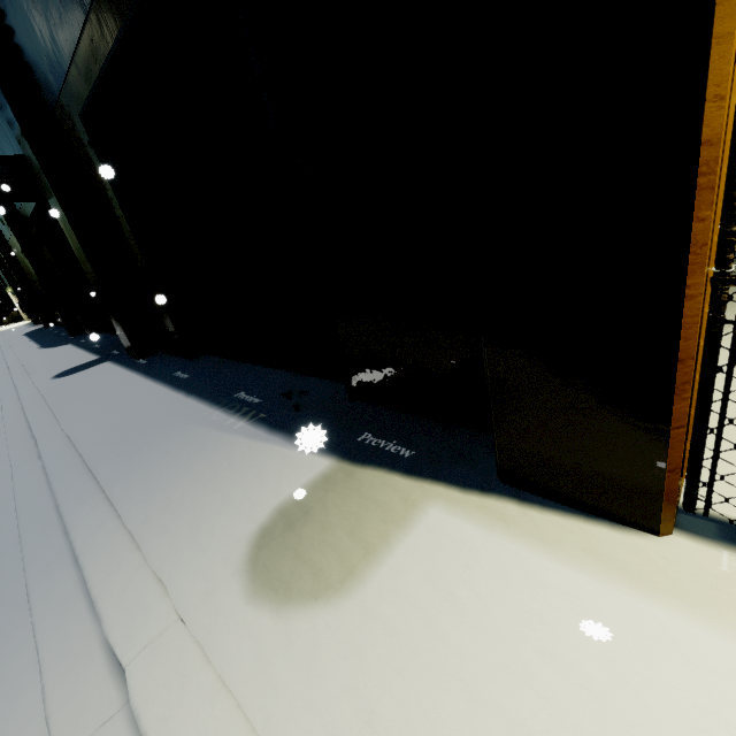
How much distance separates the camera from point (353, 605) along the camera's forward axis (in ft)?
6.77

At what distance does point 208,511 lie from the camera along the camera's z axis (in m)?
3.10

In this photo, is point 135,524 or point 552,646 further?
point 135,524

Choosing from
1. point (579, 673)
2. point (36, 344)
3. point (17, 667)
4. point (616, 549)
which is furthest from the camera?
point (36, 344)

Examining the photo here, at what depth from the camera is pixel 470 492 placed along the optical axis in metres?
2.62

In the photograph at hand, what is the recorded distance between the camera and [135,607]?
2.36 metres

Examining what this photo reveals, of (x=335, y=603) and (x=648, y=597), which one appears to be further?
(x=335, y=603)

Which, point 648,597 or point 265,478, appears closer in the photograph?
point 648,597

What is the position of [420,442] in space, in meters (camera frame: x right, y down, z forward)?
(0.47, 0.67, 3.31)

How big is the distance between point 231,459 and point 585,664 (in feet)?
10.5

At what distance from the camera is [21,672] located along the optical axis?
245cm

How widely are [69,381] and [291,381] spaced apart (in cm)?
662

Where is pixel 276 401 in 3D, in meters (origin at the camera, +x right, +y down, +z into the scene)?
(-1.19, 0.44, 4.80)

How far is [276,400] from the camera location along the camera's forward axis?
4836 mm

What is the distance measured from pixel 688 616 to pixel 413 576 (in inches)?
50.2

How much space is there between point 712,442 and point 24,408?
10.2 m

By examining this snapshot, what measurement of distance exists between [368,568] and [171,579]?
54.9 inches

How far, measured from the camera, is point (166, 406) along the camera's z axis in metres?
5.61

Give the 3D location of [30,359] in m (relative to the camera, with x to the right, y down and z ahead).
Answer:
(-11.75, -0.30, 12.81)

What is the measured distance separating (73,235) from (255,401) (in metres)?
6.59

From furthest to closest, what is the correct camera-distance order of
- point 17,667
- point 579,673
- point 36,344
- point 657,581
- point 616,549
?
point 36,344, point 17,667, point 616,549, point 657,581, point 579,673

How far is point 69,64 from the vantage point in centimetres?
558

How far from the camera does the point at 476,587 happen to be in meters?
1.99
